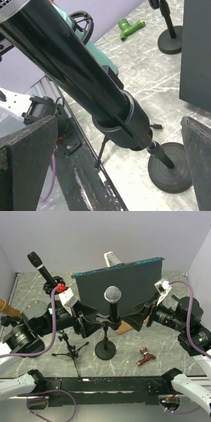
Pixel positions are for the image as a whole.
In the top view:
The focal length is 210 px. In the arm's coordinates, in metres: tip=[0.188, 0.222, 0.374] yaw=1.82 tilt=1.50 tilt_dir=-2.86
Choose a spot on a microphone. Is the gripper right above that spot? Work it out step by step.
Microphone: pixel (62, 61)
Spot straight below the gripper: (197, 200)
Offset right in the picture ≈ -0.022 m
Offset up in the picture ≈ 0.028 m
Picture right, in the arm's axes = (cos(yaw), sin(yaw)) = (cos(1.82), sin(1.82)) = (-0.247, 0.969)
Picture up, in the arm's axes = (-sin(yaw), cos(yaw)) = (-0.969, -0.247)
Move = offset right · picture right + offset up · picture up = -0.022 · (-0.247, 0.969) + 0.028 · (-0.969, -0.247) = (-0.022, -0.028) m
Goal = tip + move = (0.188, 0.222) + (-0.022, -0.028) = (0.166, 0.194) m
Length of the move = √((-0.022)² + (-0.028)²) = 0.036 m
Lined up (within 0.02 m)? 0.036 ≥ 0.02, so no
